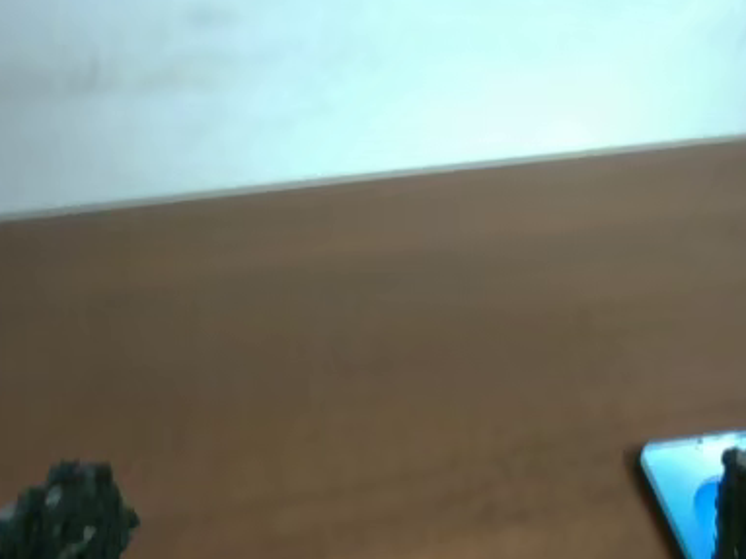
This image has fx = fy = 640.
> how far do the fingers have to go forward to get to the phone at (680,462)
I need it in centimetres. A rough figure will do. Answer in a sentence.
Only counting the approach direction, the phone at (680,462) is forward of the fingertip plane by 20 centimetres.
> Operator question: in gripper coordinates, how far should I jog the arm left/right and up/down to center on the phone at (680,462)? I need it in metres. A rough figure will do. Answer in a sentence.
The alignment correction needed for the phone at (680,462) in the tool frame is 0.14 metres to the right and 0.18 metres down.
